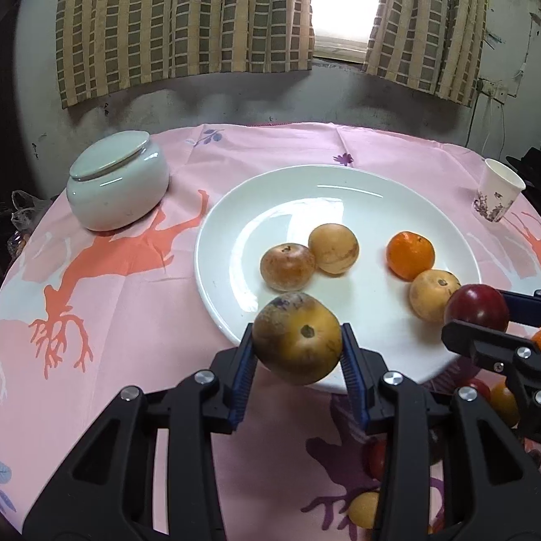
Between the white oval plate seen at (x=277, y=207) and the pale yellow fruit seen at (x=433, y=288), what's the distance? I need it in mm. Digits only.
171

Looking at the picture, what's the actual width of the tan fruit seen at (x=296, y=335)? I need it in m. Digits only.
0.039

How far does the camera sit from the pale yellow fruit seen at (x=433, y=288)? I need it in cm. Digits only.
17.3

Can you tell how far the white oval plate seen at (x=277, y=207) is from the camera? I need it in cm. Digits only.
26.4

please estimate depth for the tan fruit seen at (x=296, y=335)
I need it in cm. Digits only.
9.8

